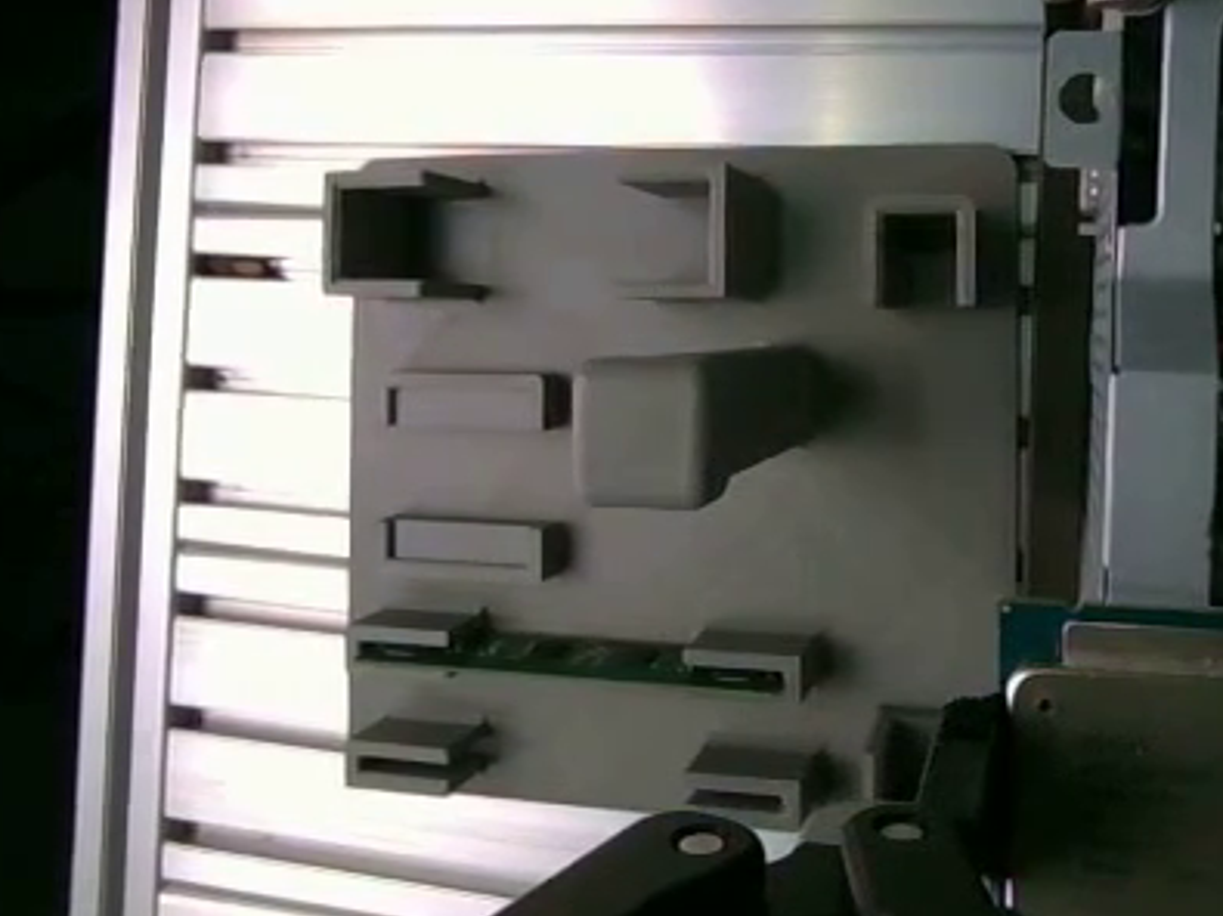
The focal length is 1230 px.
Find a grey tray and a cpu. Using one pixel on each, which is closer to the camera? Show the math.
Grey tray: pixel (676, 450), depth: about 23.2 cm
Cpu: pixel (1184, 833), depth: about 12.0 cm
Compare the depths: 12.0 < 23.2
Closer to the camera: cpu
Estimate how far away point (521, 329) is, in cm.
36.9
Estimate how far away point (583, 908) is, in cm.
7.9
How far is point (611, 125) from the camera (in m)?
0.370
